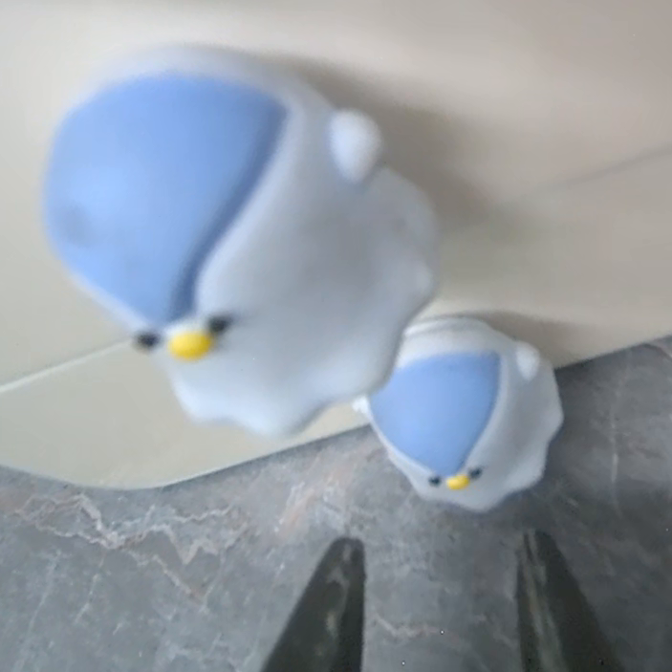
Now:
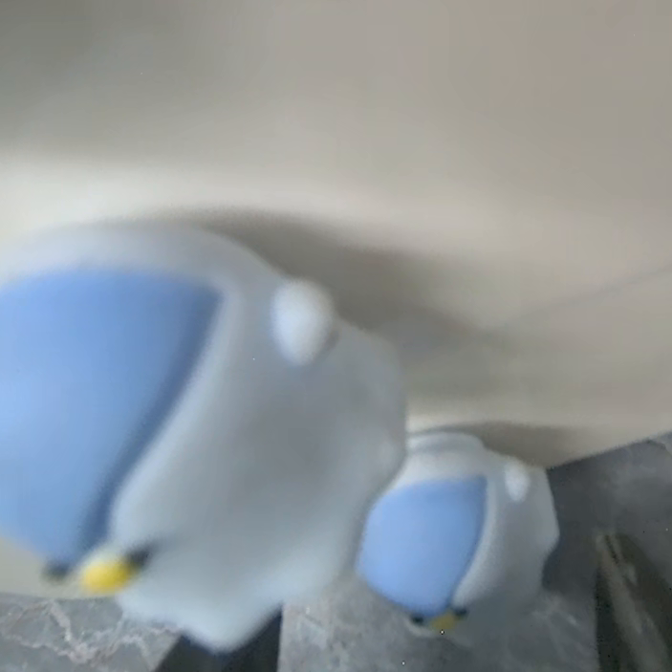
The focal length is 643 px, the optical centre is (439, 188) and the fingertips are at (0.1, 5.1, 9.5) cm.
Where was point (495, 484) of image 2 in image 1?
[508, 361]
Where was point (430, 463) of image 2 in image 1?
[448, 339]
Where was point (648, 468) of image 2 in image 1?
[647, 369]
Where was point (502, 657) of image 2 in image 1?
[507, 537]
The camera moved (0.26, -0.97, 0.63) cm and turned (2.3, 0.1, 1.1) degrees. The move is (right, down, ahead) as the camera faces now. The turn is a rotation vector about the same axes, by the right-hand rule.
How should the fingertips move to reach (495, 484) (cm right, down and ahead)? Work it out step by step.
Same point in image 1: (508, 361)
Lens distortion: small
With the camera's turn undone = (508, 361) rotated by (-2.3, -0.1, -1.1) degrees = (511, 388)
Disparity in y = 388 - 484 = -96 px
Pixels from centre = 388 - 188 = 200 px
Depth = (focal length · move down - pixels from centre · move ahead) / disparity = (643 · (-0.97) - 200 · 0.63) / (-96) = (-623.71 - 126) / (-96) = -749.71 / (-96) = 7.8 cm
Right of the camera ≈ 0.7 cm
Down from the camera ≈ 3.3 cm
Offset = (right, down, depth) - fingertips = (0.7, 3.3, 7.8) - (0.1, 5.1, 9.5) = (0.6, -1.8, -1.7) cm
Would the fingertips close on that exact spot? no
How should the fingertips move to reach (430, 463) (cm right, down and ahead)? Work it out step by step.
Same point in image 1: (448, 339)
Lens distortion: small, but non-square pixels can throw off triangulation
Depth by eye ≈ 8.2 cm
Right of the camera ≈ -0.1 cm
Down from the camera ≈ 3.3 cm
Offset = (right, down, depth) - fingertips = (-0.1, 3.3, 8.2) - (0.1, 5.1, 9.5) = (-0.2, -1.8, -1.3) cm
Would the fingertips close on that exact spot? no
